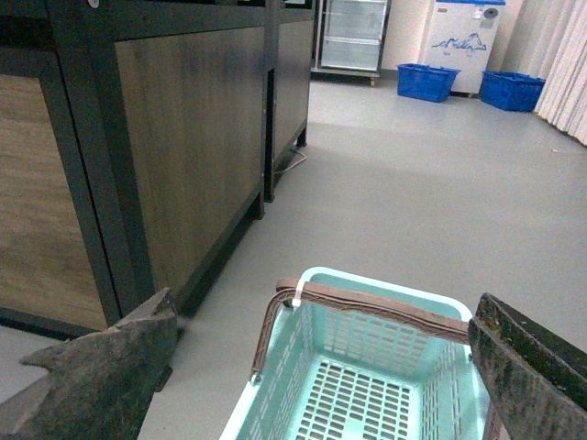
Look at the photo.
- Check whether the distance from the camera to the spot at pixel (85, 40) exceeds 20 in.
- No.
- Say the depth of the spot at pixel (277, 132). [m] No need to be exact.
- Roughly 1.22 m.
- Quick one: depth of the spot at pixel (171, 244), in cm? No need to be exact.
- Roughly 61 cm.
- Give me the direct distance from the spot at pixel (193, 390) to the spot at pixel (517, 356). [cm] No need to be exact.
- Roughly 65 cm.
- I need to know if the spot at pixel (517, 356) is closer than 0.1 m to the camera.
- Yes.
